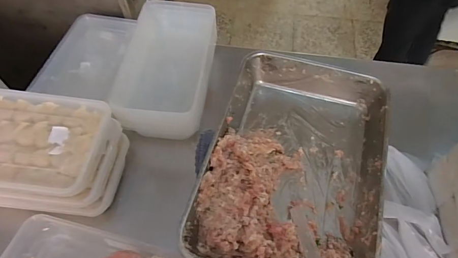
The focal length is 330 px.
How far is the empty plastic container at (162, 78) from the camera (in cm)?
72.8
